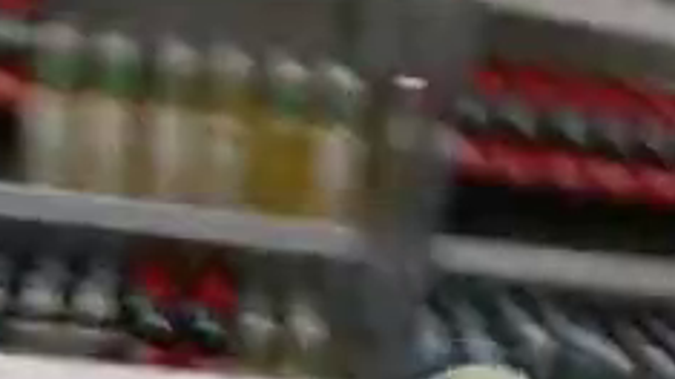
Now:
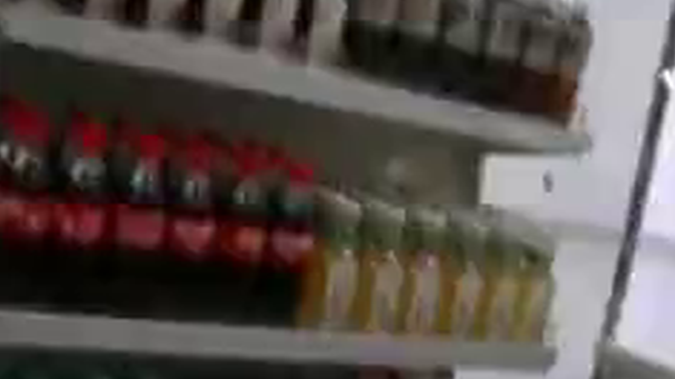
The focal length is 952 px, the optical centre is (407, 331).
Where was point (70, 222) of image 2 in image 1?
[512, 165]
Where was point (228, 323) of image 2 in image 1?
[636, 259]
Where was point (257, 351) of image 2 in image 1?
[659, 287]
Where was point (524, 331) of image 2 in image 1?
out of view
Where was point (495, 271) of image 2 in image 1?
out of view
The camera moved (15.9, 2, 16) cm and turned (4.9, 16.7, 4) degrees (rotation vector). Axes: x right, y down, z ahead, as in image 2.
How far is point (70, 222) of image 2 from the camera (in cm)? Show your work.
Match in image 1: (512, 165)
Lens distortion: small
Corrected for the turn = (512, 165) rotated by (-4.9, -16.7, -4) degrees = (224, 250)
Parallax in x = 224 - 70 = 154 px
Pixels from centre = 224 - 407 = -183 px
Depth = (focal length · move right - pixels from centre · move ahead) / parallax = (952 · 15.9 - (-183) · 16) / 154 = (15136.8 - (-2928)) / 154 = 18064.8 / 154 = 117.3 cm
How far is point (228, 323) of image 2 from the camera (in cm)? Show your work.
Match in image 1: (636, 259)
Lens distortion: small
Corrected for the turn = (636, 259) rotated by (-4.9, -16.7, -4) degrees = (351, 336)
Parallax in x = 351 - 228 = 123 px
Pixels from centre = 351 - 407 = -56 px
Depth = (focal length · move right - pixels from centre · move ahead) / parallax = (952 · 15.9 - (-56) · 16) / 123 = (15136.8 - (-896)) / 123 = 16032.8 / 123 = 130.3 cm
